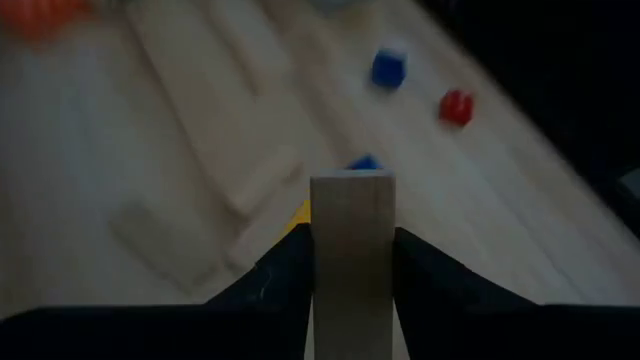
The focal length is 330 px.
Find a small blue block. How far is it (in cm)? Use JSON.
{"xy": [390, 61], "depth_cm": 35.6}
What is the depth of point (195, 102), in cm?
29.5
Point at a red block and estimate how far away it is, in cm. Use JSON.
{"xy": [456, 103], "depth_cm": 36.1}
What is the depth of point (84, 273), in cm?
21.1
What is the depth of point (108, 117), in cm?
26.7
